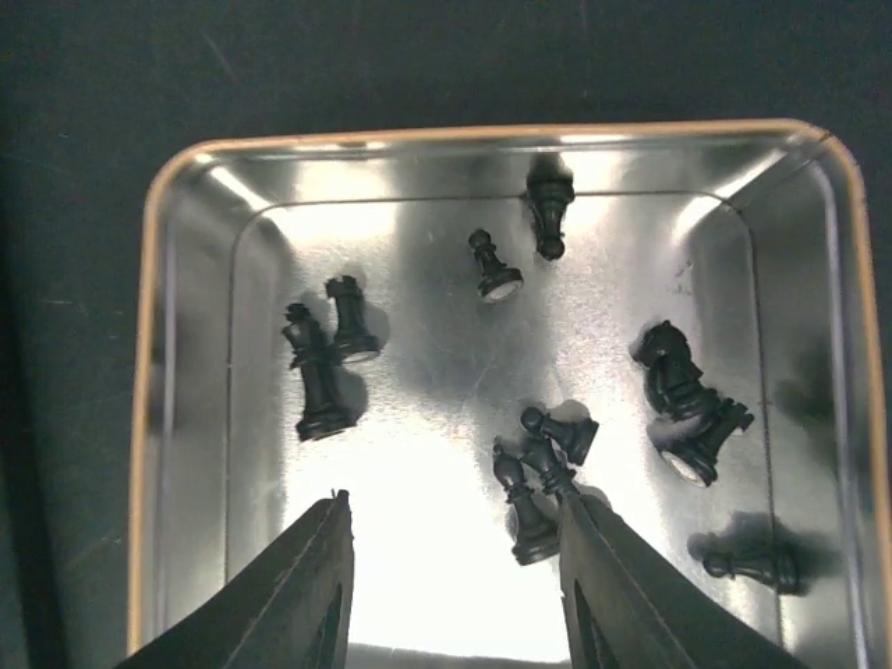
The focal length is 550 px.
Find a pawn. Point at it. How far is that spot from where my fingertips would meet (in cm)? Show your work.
Where the fingertips would meet: at (456, 526), depth ≈ 9.6 cm
Pawn: at (503, 279), depth ≈ 17.4 cm
Ahead = object depth - fingertip depth = 17.4 - 9.6 = 7.8 cm
Right of the fingertips ≈ 1.7 cm
Down from the fingertips ≈ -5.1 cm
Straight-line distance = √(ahead² + right² + down²) = √(7.8² + 1.7² + (-5.1)²) = 9.5 cm
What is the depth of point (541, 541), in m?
0.163
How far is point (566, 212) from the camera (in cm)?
18.9
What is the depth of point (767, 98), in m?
0.193
